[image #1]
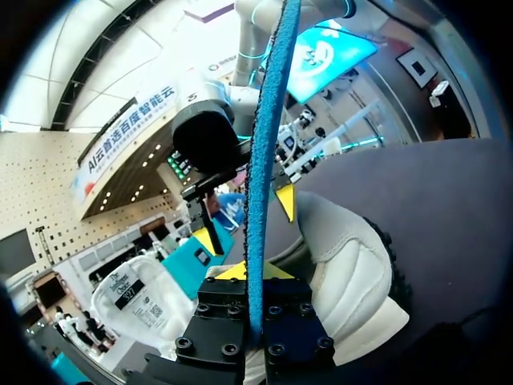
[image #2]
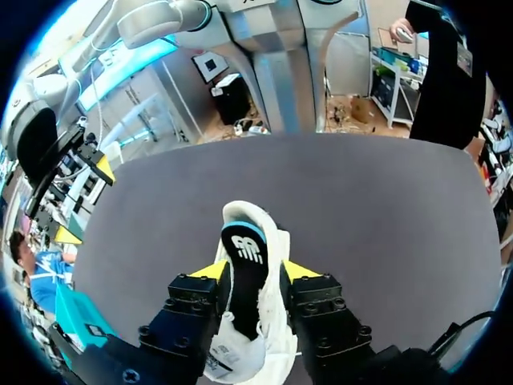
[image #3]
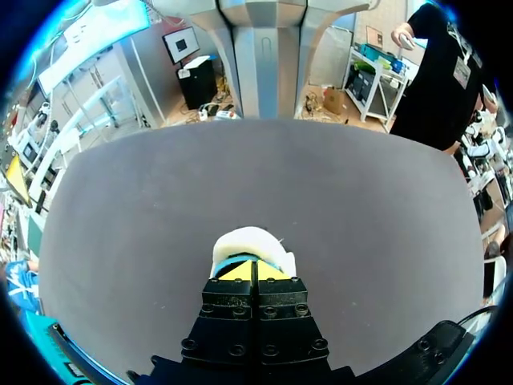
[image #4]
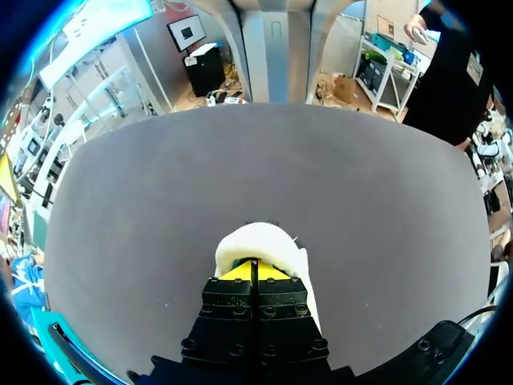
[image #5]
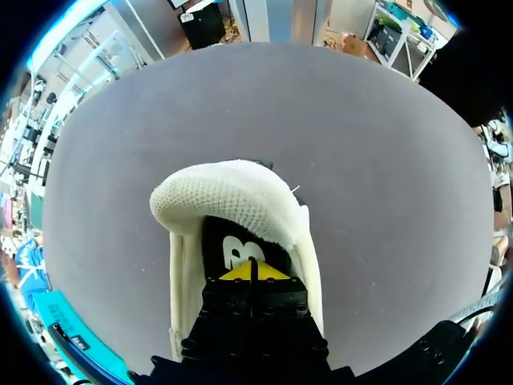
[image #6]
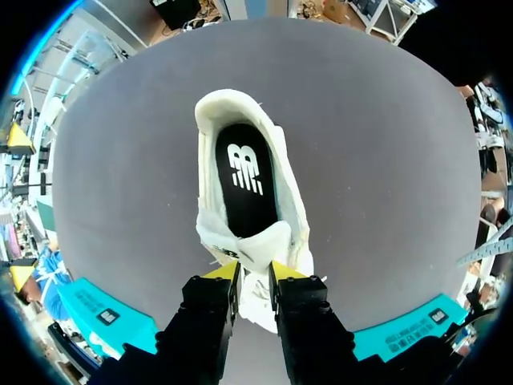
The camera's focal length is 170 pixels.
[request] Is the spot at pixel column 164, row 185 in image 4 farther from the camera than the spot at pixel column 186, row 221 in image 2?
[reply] No.
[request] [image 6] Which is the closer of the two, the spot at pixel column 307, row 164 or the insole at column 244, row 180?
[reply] insole at column 244, row 180
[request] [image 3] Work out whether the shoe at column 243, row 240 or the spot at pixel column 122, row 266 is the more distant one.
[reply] spot at pixel column 122, row 266
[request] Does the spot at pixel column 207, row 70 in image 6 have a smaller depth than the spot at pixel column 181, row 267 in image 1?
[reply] Yes.
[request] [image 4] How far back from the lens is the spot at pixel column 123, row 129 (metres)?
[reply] 0.37
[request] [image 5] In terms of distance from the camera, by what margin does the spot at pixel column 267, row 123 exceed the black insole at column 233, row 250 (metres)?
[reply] 0.06
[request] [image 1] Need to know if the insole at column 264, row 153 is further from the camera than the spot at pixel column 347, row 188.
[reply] No.
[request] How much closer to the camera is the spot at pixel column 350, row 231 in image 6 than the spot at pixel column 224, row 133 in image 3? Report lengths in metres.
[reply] 0.13
